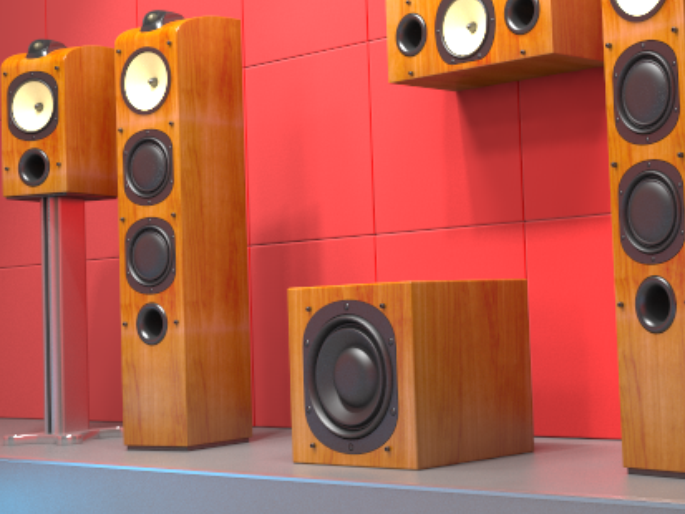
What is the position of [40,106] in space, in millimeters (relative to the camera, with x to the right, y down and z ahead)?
(-781, -393, 3935)

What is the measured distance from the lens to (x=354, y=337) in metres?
2.94

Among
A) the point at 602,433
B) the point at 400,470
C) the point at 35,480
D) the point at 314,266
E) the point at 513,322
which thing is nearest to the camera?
the point at 400,470

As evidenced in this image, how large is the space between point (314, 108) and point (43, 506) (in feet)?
4.07

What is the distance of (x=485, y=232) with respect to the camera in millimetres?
3497

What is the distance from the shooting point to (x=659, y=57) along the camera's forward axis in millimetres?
2482

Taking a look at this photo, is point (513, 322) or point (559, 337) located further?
point (559, 337)

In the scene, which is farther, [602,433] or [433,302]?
[602,433]

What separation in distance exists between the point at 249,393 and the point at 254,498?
30.6 inches

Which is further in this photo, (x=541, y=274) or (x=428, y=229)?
(x=428, y=229)

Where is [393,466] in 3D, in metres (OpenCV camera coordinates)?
(0.10, 0.40, 2.85)

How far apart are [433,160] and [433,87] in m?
0.22

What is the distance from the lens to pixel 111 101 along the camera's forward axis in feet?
13.3

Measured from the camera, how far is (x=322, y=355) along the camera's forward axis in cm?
301

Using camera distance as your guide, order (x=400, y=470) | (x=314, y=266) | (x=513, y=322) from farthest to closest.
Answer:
(x=314, y=266)
(x=513, y=322)
(x=400, y=470)

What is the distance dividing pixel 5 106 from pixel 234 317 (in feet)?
2.93

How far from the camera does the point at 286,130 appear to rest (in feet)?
13.2

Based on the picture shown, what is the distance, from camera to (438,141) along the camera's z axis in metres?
3.61

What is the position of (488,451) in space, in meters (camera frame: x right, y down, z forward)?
(0.29, 0.39, 2.95)

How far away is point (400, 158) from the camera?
12.2ft

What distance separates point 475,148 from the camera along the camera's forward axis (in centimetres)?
352

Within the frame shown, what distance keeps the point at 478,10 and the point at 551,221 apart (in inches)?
20.2

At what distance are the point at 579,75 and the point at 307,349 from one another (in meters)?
0.89
